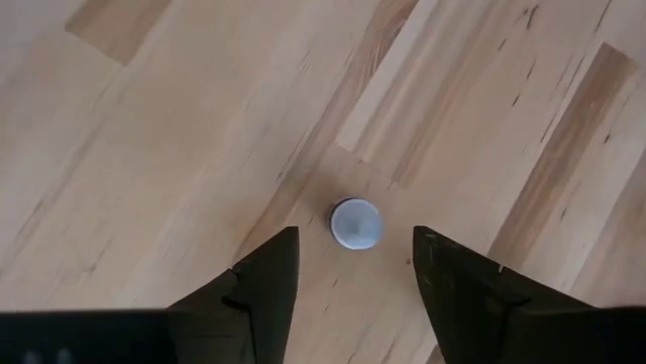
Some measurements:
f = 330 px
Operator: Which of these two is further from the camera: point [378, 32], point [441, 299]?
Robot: point [378, 32]
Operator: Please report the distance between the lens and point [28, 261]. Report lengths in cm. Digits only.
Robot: 14.0
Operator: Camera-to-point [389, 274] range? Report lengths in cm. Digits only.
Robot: 14.9
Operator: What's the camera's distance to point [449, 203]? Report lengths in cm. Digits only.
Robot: 15.2
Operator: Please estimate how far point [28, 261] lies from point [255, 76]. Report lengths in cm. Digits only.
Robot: 12.6
